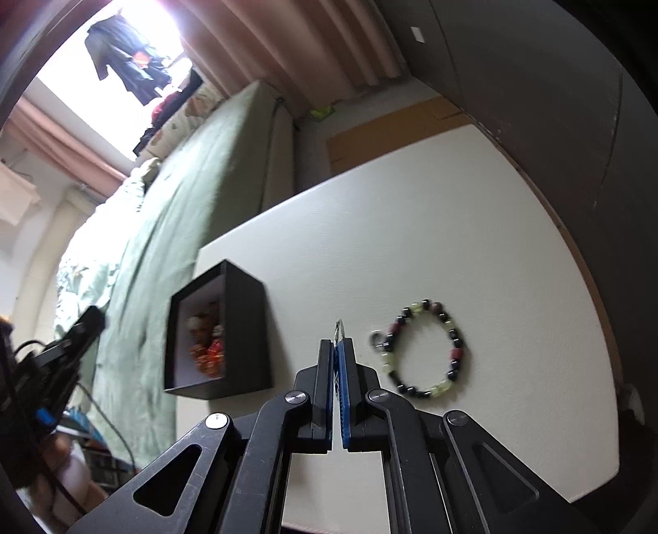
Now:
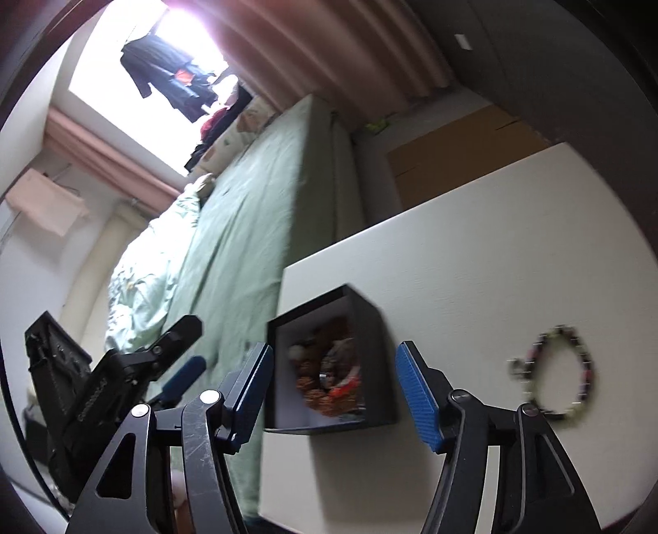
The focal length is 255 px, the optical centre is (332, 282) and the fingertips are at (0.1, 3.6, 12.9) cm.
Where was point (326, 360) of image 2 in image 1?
[216, 329]
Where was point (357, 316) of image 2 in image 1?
[228, 289]
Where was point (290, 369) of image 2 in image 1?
[190, 337]
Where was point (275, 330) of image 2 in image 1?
[177, 304]
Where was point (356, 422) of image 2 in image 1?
[217, 379]
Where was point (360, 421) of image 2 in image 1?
[220, 378]
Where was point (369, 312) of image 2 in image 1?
[248, 286]
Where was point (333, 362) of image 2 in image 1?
[221, 330]
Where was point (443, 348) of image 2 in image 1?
[319, 319]
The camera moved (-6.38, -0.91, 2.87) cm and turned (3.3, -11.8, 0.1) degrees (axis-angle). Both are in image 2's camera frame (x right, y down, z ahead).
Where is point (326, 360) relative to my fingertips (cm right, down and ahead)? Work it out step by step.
Same point in image 1: (216, 329)
Lens distortion: too large to triangulate
Depth ≈ 23.3 cm
Right of the camera ≈ -0.6 cm
Down from the camera ≈ 7.4 cm
From the fingertips = (right, down, depth) - fingertips = (-0.6, 7.4, 23.3) - (0.1, 3.6, 12.9) = (-0.7, 3.8, 10.4) cm
Between the fingers? no
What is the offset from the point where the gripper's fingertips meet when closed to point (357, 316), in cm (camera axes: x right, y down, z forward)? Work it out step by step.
Same point in image 1: (228, 289)
Lens distortion: too large to triangulate
Depth ≈ 19.8 cm
Right of the camera = (x - centre x) × depth / focal length = (357 - 332) × 19.8 / 255 = 1.9 cm
Down from the camera = (y - centre y) × depth / focal length = (316 - 282) × 19.8 / 255 = 2.6 cm
From the fingertips = (right, down, depth) - fingertips = (1.9, 2.6, 19.8) - (0.1, 3.6, 12.9) = (1.8, -1.0, 6.9) cm
Between the fingers? no
